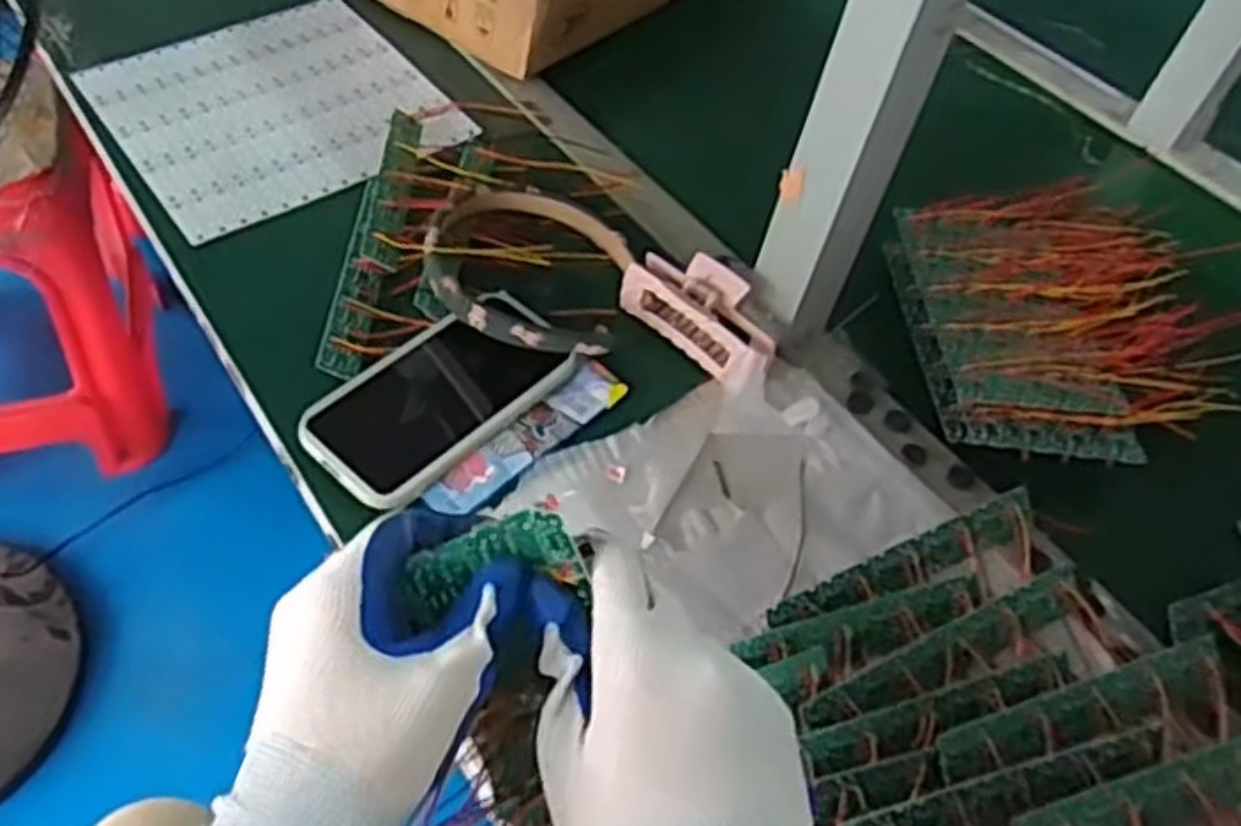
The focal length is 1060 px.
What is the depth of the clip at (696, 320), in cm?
65.9
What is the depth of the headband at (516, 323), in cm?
68.5
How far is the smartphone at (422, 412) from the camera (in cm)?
62.1
